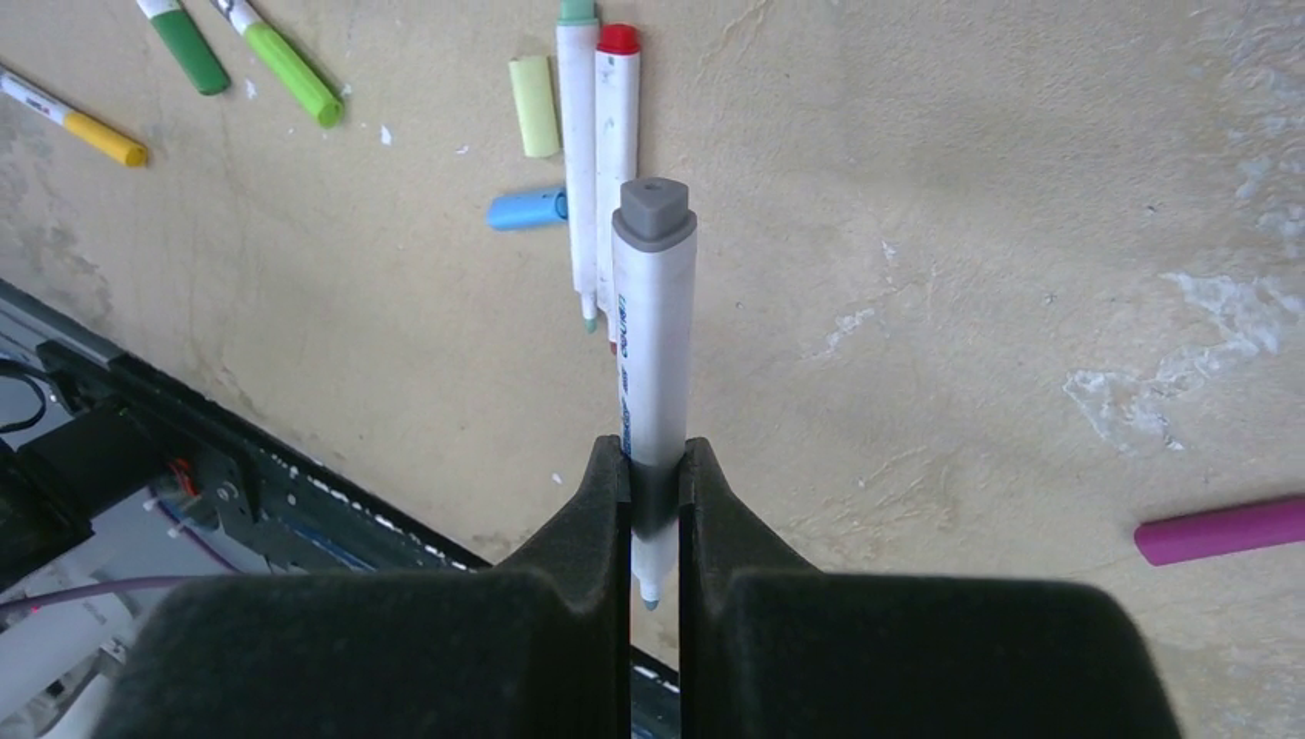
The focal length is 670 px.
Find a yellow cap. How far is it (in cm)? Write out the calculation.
Pixel: (128, 153)
Edges: (65, 118), (144, 161)
Size in pixels = √((144 - 65)² + (161 - 118)²) = 90 px
True size ≈ 4.4 cm
Depth = focal length × true size / size in pixels = 670 × 4.4 / 90 = 32.8 cm
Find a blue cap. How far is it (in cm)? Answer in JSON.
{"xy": [531, 208], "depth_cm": 23.3}
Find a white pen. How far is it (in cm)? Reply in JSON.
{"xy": [617, 39], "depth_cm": 18.8}
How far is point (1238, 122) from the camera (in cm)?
14.8
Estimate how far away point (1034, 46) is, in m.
0.157
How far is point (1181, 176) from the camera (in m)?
0.158
